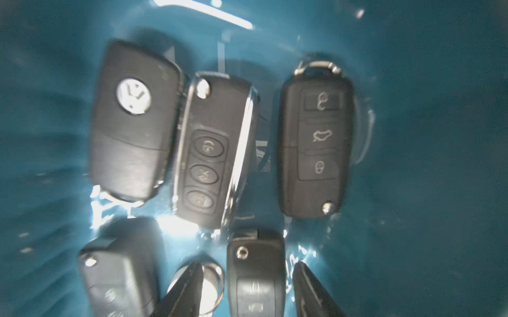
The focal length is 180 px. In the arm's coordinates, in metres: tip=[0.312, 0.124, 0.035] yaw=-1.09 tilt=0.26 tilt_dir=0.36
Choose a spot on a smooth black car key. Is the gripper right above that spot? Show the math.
Smooth black car key: pixel (257, 277)
Going straight down, the gripper lands at: (247, 265)
Error right in the image ≈ 0.006 m
Error up in the image ≈ -0.009 m
Image right, in the arm's axes = (cos(yaw), sin(yaw)) = (cos(-1.09), sin(-1.09)) = (0.462, -0.887)
Image up, in the arm's axes = (-sin(yaw), cos(yaw)) = (0.887, 0.462)
Move = error right × image right + error up × image up = 0.006 × (0.462, -0.887) + (-0.009) × (0.887, 0.462) = (-0.005, -0.009) m
Goal = tip + move = (0.312, 0.124) + (-0.005, -0.009) = (0.307, 0.115) m
Length of the move = √((-0.005)² + (-0.009)²) = 0.010 m
Lined up (within 0.02 m)? 0.010 < 0.02, so yes
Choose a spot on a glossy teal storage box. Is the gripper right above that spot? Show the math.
Glossy teal storage box: pixel (439, 136)
Going straight down, the gripper lands at: (247, 265)
Error right in the image ≈ 0.070 m
Error up in the image ≈ 0.066 m
Image right, in the arm's axes = (cos(yaw), sin(yaw)) = (cos(-1.09), sin(-1.09)) = (0.462, -0.887)
Image up, in the arm's axes = (-sin(yaw), cos(yaw)) = (0.887, 0.462)
Move = error right × image right + error up × image up = 0.070 × (0.462, -0.887) + 0.066 × (0.887, 0.462) = (0.091, -0.032) m
Goal = tip + move = (0.312, 0.124) + (0.091, -0.032) = (0.403, 0.092) m
Length of the move = √(0.091² + (-0.032)²) = 0.096 m
Lined up (within 0.02 m)? 0.096 ≥ 0.02, so no
